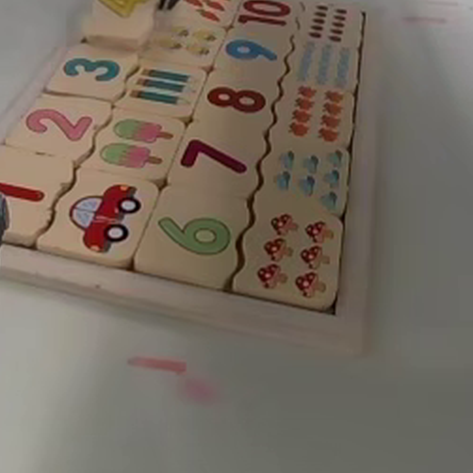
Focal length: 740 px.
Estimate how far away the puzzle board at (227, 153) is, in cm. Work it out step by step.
Actual size ≈ 12.8 cm
Opposite edges: (9, 109), (374, 184)
Size in the image = √((374 − 9)² + (184 − 109)²) = 373 px
Distance = focal length × actual size ÷ size in the image = 740 × 12.8 ÷ 373 = 25.4 cm
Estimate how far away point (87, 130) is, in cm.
25.3
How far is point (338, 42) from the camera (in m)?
0.312
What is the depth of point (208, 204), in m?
0.225
